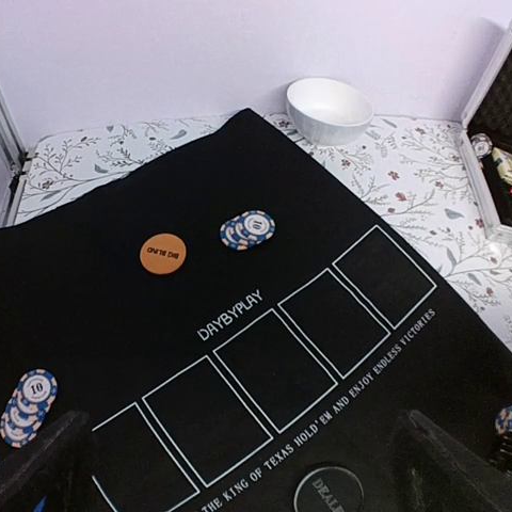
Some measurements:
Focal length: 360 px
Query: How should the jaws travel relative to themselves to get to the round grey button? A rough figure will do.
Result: Right by 74 millimeters, down by 200 millimeters and forward by 80 millimeters
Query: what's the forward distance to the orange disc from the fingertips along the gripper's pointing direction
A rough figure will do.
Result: 274 millimeters
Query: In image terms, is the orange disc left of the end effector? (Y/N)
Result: Y
